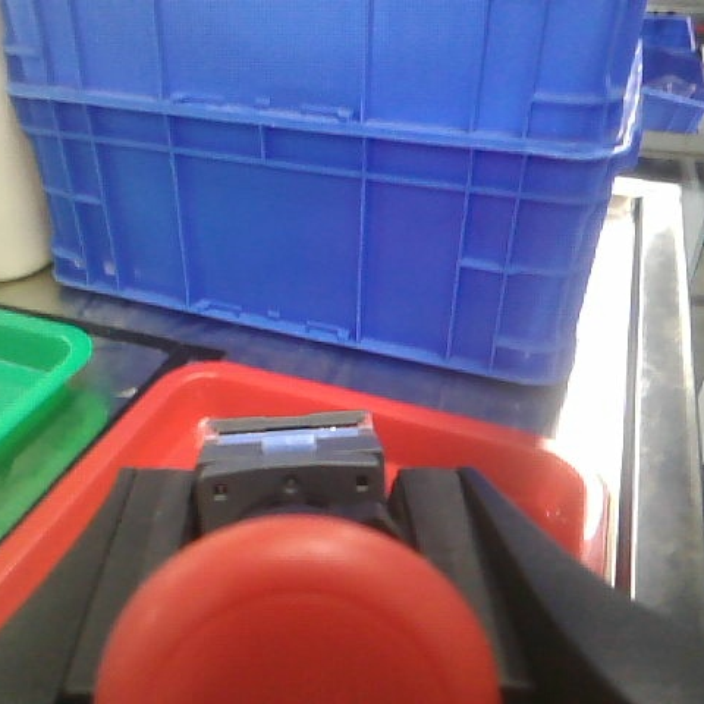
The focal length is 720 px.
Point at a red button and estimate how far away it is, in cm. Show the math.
Position in the image: (298, 622)
Edges: (125, 609), (470, 609)
Apparent size = 470 - 125 = 345 px
True size ≈ 3.6 cm
Distance = focal length × true size / apparent size = 720 × 3.6 / 345 = 7.5 cm
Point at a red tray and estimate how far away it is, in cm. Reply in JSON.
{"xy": [194, 411], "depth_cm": 44.5}
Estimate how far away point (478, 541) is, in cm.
10.1
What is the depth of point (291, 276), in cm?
50.9
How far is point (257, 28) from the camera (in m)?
0.428
